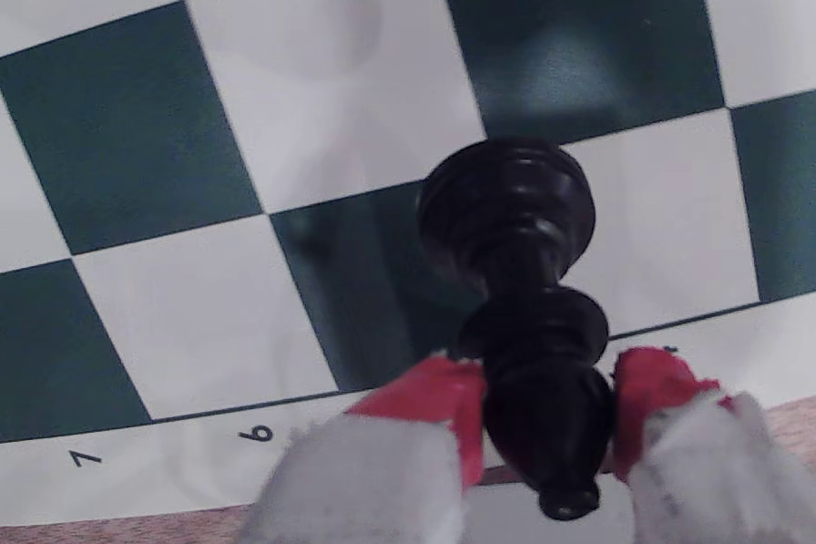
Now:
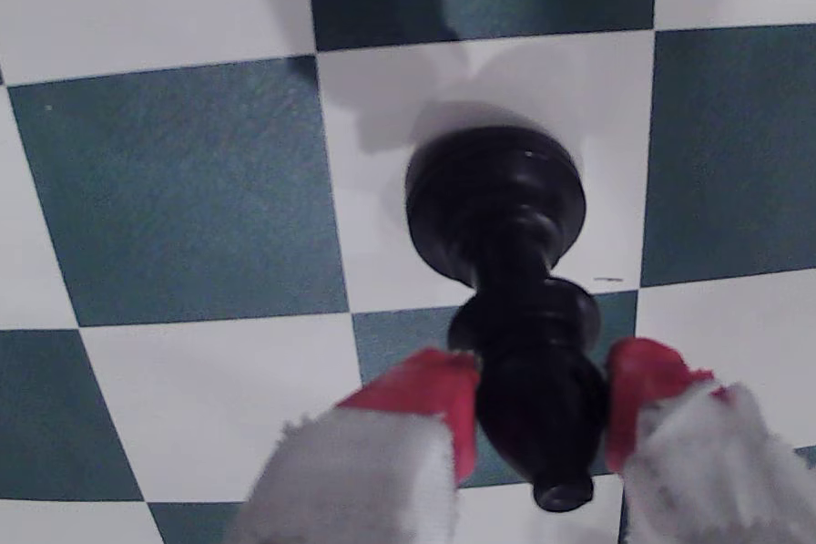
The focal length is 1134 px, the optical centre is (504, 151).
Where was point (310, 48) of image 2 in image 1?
out of view
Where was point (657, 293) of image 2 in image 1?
[205, 3]
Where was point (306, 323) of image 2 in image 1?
out of view
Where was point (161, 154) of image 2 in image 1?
out of view
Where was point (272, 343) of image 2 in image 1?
out of view
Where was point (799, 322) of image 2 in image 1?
[354, 19]
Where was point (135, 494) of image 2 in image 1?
out of view
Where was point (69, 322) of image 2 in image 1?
out of view
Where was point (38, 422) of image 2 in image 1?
out of view
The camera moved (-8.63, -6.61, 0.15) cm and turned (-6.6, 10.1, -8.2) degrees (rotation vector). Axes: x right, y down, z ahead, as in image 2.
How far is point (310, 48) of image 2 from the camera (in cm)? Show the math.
Same point in image 1: out of view, so can't triangulate
Depth ≈ 12.0 cm
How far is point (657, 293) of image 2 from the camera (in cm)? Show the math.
Same point in image 1: (205, 3)
Lens distortion: too large to triangulate
Depth ≈ 14.5 cm
